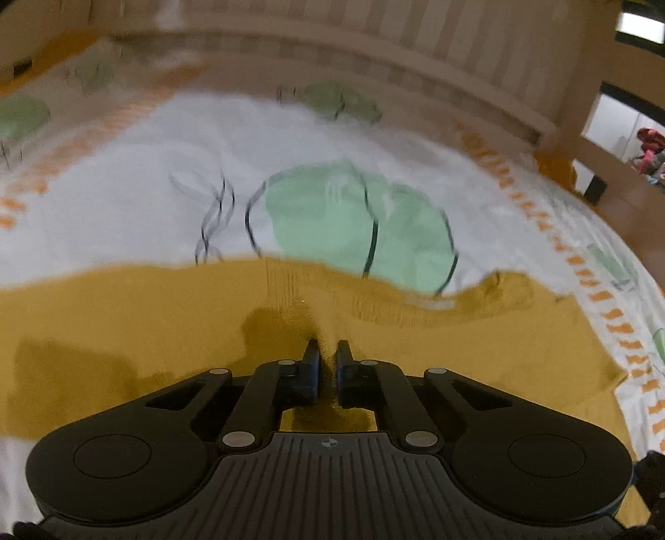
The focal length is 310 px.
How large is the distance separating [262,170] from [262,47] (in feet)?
2.261

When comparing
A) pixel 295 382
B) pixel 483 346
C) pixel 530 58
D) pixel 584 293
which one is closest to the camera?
pixel 295 382

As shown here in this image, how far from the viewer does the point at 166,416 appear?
0.211 feet

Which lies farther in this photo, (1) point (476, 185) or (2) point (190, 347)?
(1) point (476, 185)

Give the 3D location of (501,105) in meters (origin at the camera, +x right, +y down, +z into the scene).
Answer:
(0.607, -0.605, 0.835)

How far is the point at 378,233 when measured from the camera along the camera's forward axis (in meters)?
0.301

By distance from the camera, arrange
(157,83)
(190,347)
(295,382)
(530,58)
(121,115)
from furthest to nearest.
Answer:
1. (530,58)
2. (157,83)
3. (121,115)
4. (190,347)
5. (295,382)

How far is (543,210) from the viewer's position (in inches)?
21.52

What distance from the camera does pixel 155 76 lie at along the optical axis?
21.78 inches

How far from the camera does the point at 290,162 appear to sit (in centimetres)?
38.9

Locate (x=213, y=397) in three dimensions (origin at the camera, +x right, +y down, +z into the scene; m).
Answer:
(-0.032, 0.034, 0.078)

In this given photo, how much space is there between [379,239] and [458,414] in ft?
0.784

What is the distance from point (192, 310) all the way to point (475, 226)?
0.350 meters

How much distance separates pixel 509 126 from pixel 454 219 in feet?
2.936

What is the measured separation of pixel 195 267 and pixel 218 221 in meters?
0.072

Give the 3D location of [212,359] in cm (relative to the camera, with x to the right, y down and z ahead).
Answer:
(-6.7, 4.7, 16.4)

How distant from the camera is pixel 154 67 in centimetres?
57.7

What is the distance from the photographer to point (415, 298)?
9.73 inches

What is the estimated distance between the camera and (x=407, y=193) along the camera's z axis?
39.2 cm

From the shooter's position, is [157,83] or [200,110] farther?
[157,83]

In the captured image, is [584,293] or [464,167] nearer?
[584,293]

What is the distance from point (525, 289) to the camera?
277 millimetres

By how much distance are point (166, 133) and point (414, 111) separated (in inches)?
27.46
